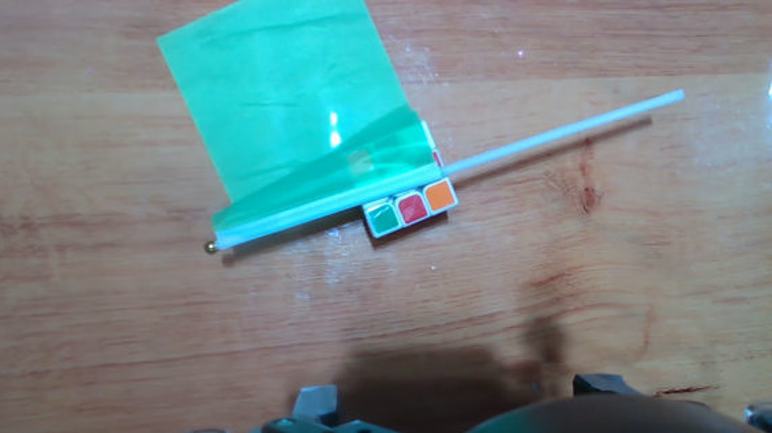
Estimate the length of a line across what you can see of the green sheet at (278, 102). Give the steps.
Actual size ≈ 13.8 cm
Edges: (199, 127), (392, 68)
Size in pixels = √((392 - 199)² + (127 - 68)²) = 202 px
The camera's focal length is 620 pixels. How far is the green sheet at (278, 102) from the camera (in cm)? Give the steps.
Depth = focal length · actual size / size in pixels = 620 · 13.8 / 202 = 42.4 cm
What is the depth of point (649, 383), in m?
0.427
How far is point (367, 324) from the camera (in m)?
0.426
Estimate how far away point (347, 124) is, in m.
0.424
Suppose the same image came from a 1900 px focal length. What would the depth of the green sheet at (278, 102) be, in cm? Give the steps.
Depth = focal length · actual size / size in pixels = 1900 · 13.8 / 202 = 129.8 cm
